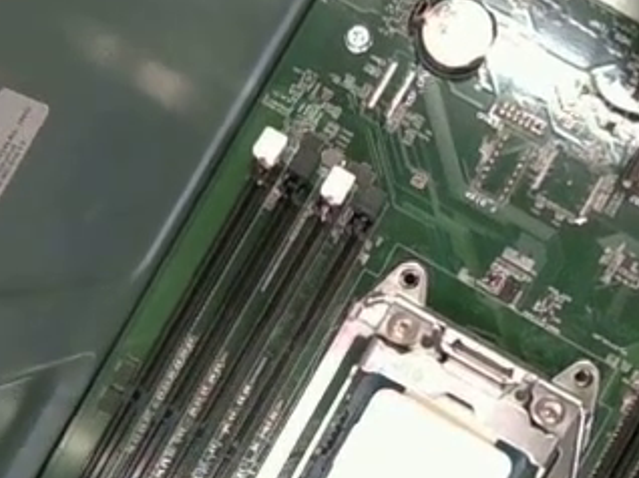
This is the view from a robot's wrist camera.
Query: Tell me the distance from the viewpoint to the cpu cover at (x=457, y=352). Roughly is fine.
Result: Roughly 8 in from the viewpoint.
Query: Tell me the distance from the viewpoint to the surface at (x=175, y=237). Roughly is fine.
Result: Roughly 9 in from the viewpoint.
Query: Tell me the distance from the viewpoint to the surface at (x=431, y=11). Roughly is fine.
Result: Roughly 9 in from the viewpoint.
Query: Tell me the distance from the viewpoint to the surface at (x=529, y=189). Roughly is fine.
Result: Roughly 9 in from the viewpoint.
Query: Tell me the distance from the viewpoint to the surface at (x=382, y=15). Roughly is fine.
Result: Roughly 9 in from the viewpoint.
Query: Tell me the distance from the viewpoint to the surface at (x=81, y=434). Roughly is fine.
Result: Roughly 9 in from the viewpoint.
